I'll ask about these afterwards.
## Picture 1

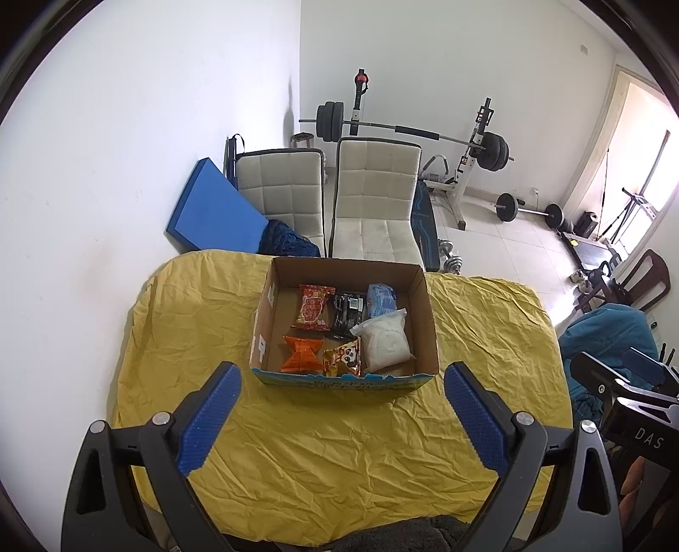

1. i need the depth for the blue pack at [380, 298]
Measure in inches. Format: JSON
{"answer_in": 22.3}
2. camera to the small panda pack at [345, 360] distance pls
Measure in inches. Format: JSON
{"answer_in": 18.5}
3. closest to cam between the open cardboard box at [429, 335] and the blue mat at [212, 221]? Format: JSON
{"answer": "open cardboard box"}
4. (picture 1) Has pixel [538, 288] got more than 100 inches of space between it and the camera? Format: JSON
{"answer": false}
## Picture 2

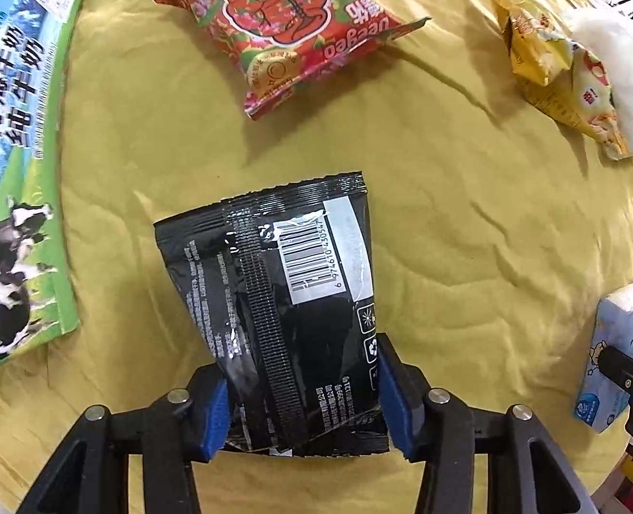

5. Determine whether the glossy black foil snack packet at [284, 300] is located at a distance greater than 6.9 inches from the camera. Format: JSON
{"answer": false}
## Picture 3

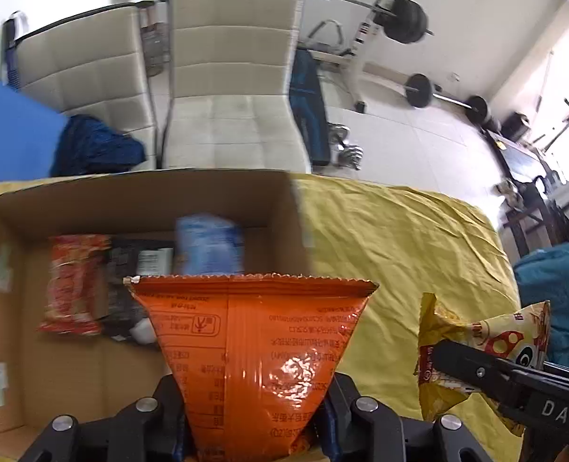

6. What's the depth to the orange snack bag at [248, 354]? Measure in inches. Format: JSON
{"answer_in": 2.9}
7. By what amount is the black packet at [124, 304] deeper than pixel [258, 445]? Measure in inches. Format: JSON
{"answer_in": 7.3}
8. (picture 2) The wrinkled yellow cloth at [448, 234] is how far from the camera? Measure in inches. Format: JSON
{"answer_in": 4.5}
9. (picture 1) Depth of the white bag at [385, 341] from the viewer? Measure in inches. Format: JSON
{"answer_in": 19.2}
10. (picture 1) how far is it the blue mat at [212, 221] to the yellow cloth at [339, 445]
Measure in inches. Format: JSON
{"answer_in": 28.6}
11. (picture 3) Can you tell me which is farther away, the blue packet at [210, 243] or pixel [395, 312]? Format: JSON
{"answer": "pixel [395, 312]"}
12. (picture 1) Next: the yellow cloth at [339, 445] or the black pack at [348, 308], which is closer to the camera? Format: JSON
{"answer": "yellow cloth"}
